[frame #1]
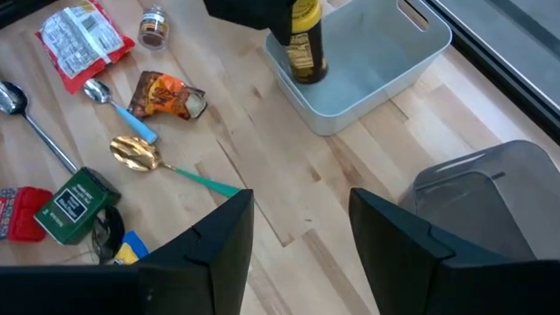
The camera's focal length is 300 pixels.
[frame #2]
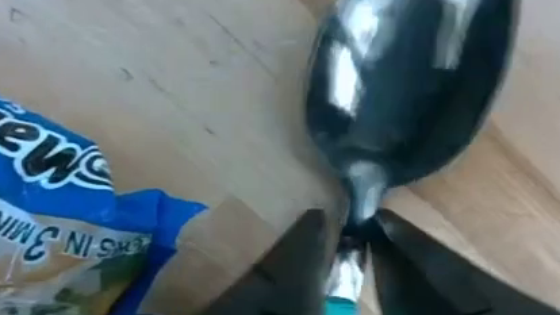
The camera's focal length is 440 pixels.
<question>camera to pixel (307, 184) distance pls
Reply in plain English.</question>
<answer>Maybe 10.3 cm.</answer>
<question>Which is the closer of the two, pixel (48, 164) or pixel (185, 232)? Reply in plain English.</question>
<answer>Pixel (48, 164) is the nearer one.</answer>
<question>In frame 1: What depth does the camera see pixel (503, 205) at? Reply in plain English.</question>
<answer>Looks like 32.4 cm.</answer>
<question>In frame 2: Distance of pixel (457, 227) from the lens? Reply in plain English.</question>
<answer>The camera is 10.3 cm from pixel (457, 227).</answer>
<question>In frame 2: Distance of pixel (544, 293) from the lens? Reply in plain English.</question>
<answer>Pixel (544, 293) sits about 10.7 cm away.</answer>
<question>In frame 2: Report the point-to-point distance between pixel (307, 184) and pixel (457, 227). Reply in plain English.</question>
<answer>The distance is about 3.8 cm.</answer>
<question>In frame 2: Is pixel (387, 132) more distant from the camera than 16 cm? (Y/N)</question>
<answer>N</answer>
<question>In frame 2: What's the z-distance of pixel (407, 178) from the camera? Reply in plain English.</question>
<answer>The camera is 9.3 cm from pixel (407, 178).</answer>
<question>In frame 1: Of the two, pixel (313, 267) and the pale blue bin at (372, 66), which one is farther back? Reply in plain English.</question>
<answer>Looks like the pale blue bin at (372, 66).</answer>
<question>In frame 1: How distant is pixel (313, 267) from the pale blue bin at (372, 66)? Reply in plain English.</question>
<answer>I'd say 28.5 cm.</answer>
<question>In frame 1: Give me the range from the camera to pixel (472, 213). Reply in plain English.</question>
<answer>Around 33.6 cm.</answer>
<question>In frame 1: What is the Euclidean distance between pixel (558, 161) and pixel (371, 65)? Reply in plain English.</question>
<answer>My estimate is 26.1 cm.</answer>
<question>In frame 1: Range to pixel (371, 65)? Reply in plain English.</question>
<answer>That's 42.3 cm.</answer>
